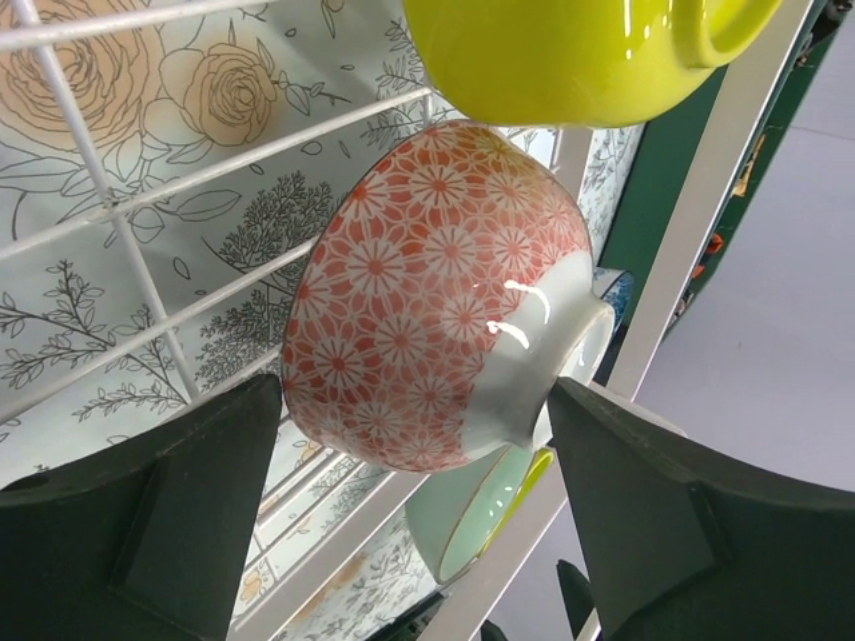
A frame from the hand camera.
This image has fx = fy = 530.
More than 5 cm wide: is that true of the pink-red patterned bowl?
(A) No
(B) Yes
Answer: B
